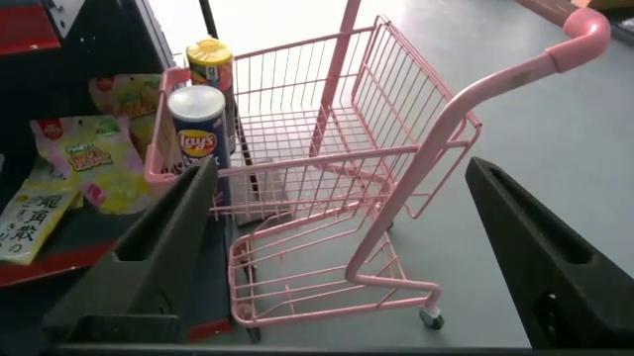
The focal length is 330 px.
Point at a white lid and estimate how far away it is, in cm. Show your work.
Position in the image: (196, 100)
Endpoints: (167, 103), (224, 103)
Size in the image = 224 − 167 = 57 px
Real size ≈ 6.7 cm
Distance from the camera = focal length × real size / size in the image = 330 × 6.7 / 57 = 38.8 cm
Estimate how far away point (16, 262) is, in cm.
58.7
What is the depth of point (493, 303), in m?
1.06
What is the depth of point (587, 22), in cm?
37.2
